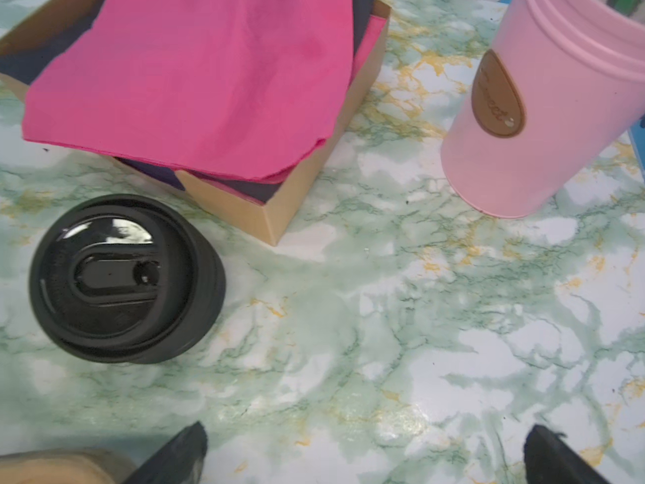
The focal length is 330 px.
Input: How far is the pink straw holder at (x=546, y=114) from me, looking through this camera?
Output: 0.182 m
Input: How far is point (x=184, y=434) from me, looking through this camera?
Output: 0.087 m
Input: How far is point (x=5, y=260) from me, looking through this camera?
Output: 0.252 m
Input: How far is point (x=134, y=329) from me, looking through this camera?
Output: 0.184 m
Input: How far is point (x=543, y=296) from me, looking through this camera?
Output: 0.243 m
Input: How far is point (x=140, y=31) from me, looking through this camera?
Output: 0.257 m
